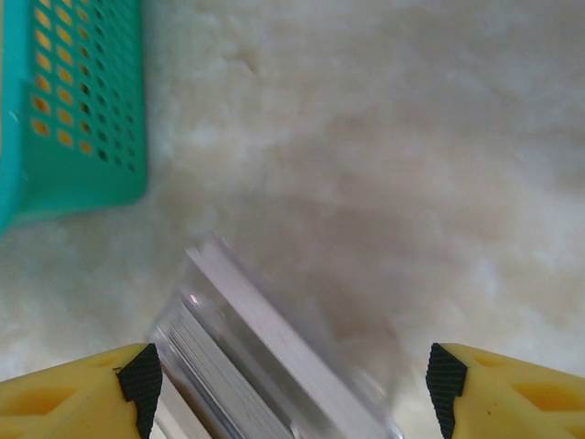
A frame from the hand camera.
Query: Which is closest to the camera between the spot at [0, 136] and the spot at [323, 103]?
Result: That's the spot at [0, 136].
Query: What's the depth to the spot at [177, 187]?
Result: 0.236 m or so.
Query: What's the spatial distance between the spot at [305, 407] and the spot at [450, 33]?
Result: Roughly 0.184 m.
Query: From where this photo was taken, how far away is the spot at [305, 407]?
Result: Somewhere near 0.129 m.
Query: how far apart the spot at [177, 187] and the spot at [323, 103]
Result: Roughly 0.107 m.
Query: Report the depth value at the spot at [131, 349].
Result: 0.085 m or so.
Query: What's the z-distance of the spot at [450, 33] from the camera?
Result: Roughly 0.180 m from the viewpoint.
